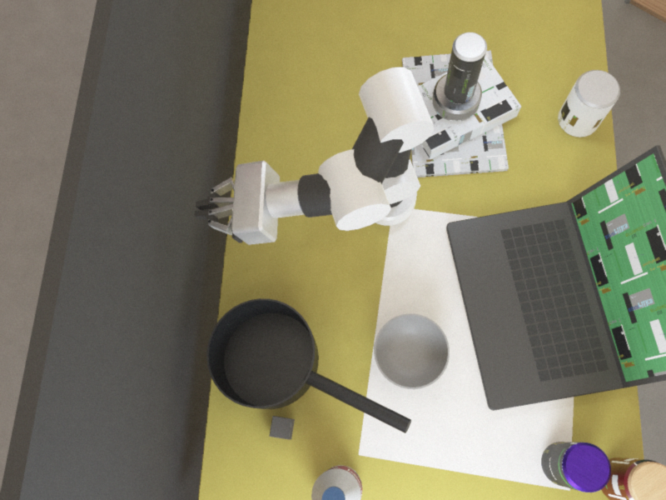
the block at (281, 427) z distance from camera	97 cm
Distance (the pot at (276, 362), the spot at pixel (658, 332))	60 cm
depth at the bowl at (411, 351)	102 cm
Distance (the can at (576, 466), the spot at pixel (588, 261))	35 cm
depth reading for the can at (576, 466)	84 cm
